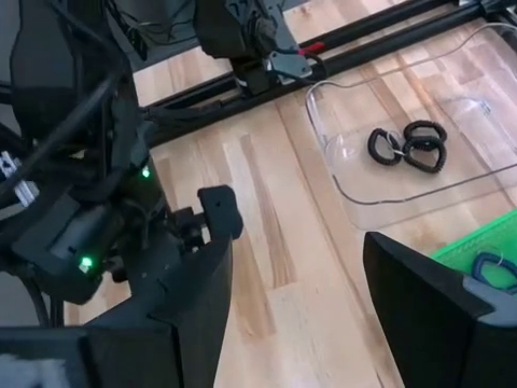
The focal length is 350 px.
The gripper's vertical error to the dark keychain near <485, 258>, expressed in its own frame, is fifteen centimetres down.
Looking down the gripper's axis, the fingertips are behind the dark keychain near <485, 258> by twenty-four centimetres.
With respect to the gripper tips, the lateral displacement of the dark keychain near <485, 258> is twenty-three centimetres to the right.
